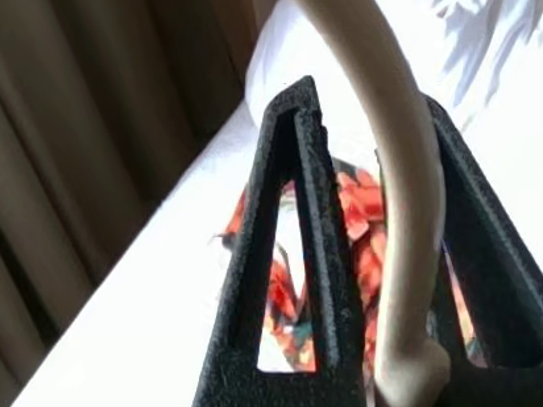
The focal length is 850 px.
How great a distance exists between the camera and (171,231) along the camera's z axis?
4.216 feet

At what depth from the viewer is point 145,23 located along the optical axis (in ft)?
6.78

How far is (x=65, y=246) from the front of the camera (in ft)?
6.10

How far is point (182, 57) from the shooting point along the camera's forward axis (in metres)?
2.15

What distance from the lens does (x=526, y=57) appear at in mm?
919

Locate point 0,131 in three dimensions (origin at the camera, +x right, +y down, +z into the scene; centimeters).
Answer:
(-54.6, -14.9, 170.9)

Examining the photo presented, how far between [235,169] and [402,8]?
0.46 m

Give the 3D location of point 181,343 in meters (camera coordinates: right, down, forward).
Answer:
(-0.117, 0.177, 1.109)

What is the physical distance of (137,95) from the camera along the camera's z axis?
2.04 meters

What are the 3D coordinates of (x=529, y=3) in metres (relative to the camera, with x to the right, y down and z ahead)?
(0.289, -0.226, 0.933)

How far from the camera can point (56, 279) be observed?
185.9cm

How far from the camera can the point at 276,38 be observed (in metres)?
1.34

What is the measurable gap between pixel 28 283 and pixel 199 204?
71.7 cm

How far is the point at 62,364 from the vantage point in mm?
1131
